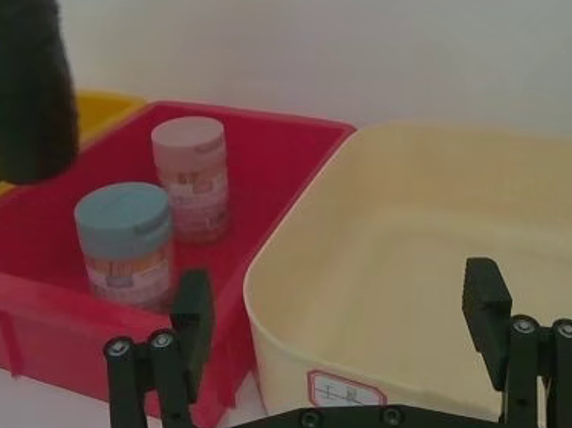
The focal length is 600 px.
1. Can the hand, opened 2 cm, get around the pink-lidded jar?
No
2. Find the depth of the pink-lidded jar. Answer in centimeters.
Approx. 39.6 cm
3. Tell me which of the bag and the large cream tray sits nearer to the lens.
The bag
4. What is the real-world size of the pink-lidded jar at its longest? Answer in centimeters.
Approx. 8.6 cm
